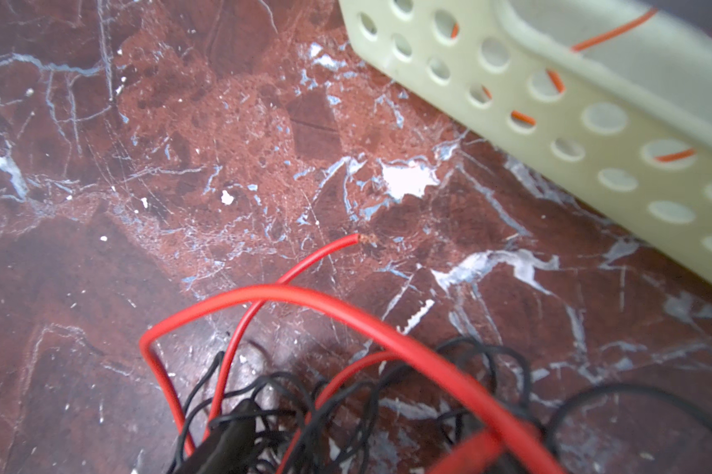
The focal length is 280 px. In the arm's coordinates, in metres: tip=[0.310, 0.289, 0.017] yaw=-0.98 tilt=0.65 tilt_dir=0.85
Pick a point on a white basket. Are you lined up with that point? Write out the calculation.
White basket: at (644, 101)
Where the gripper would land if lowered vertically: (356, 401)
Gap right in the image ≈ 0.067 m
Gap up in the image ≈ 0.071 m
Image right, in the arm's axes = (cos(yaw), sin(yaw)) = (cos(-0.98), sin(-0.98)) = (0.557, -0.830)
Image up, in the arm's axes = (-sin(yaw), cos(yaw)) = (0.830, 0.557)
Move = gap right × image right + gap up × image up = 0.067 × (0.557, -0.830) + 0.071 × (0.830, 0.557) = (0.096, -0.016) m
Goal = tip + move = (0.310, 0.289) + (0.096, -0.016) = (0.406, 0.273) m
Length of the move = √(0.096² + (-0.016)²) = 0.097 m
Lined up (within 0.02 m)? 0.097 ≥ 0.02, so no
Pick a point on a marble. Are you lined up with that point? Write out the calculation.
Marble: at (186, 139)
Where the gripper would land if lowered vertically: (356, 401)
Gap right in the image ≈ -0.080 m
Gap up in the image ≈ 0.105 m
Image right, in the arm's axes = (cos(yaw), sin(yaw)) = (cos(-0.98), sin(-0.98)) = (0.557, -0.830)
Image up, in the arm's axes = (-sin(yaw), cos(yaw)) = (0.830, 0.557)
Move = gap right × image right + gap up × image up = -0.080 × (0.557, -0.830) + 0.105 × (0.830, 0.557) = (0.043, 0.125) m
Goal = tip + move = (0.310, 0.289) + (0.043, 0.125) = (0.353, 0.414) m
Length of the move = √(0.043² + 0.125²) = 0.132 m
Lined up (within 0.02 m)? 0.132 ≥ 0.02, so no
